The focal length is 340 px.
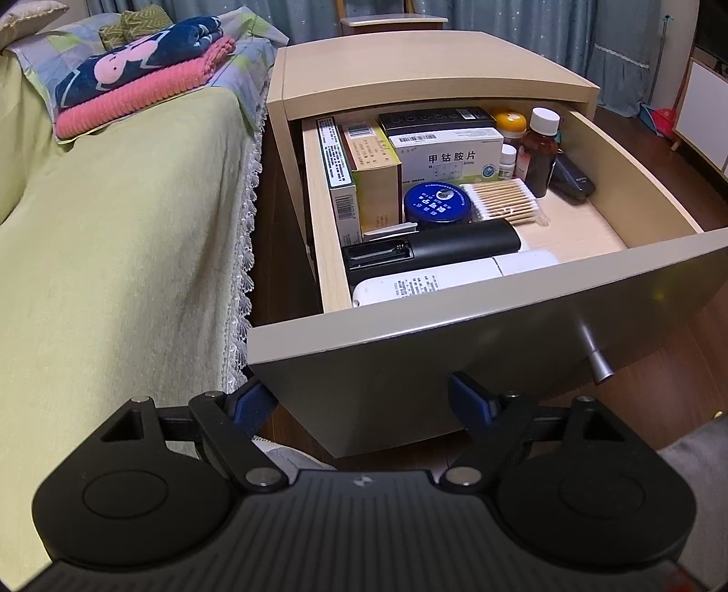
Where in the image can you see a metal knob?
[595, 364]

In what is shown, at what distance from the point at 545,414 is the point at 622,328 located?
0.343 feet

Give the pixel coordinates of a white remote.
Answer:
[432, 284]

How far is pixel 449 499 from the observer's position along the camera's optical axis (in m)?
0.054

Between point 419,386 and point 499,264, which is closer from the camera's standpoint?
point 419,386

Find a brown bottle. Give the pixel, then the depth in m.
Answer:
[538, 150], 0.287 m

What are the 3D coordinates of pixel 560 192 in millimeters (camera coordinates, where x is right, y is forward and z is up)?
(227, 339, 122)

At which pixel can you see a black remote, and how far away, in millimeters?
(432, 248), 261 millimeters

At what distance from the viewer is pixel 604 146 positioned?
27.8 cm

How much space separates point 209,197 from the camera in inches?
16.51

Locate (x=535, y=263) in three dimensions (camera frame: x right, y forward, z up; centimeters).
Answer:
(13.1, 24.1, 2.6)

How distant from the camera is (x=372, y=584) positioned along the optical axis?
3.6 cm

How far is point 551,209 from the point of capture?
0.323 metres

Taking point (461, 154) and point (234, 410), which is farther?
point (461, 154)

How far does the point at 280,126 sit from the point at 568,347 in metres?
0.308

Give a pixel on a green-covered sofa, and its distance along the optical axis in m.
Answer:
(114, 227), 0.292 m

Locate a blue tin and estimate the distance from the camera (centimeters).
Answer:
[437,203], 29.4 centimeters

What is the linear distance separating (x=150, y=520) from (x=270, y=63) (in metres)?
1.363

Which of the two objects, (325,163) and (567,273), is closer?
(567,273)

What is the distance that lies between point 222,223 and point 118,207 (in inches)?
7.10

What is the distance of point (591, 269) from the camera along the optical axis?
118mm

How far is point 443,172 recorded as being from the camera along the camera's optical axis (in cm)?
31.0

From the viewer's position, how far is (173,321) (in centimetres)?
30.1
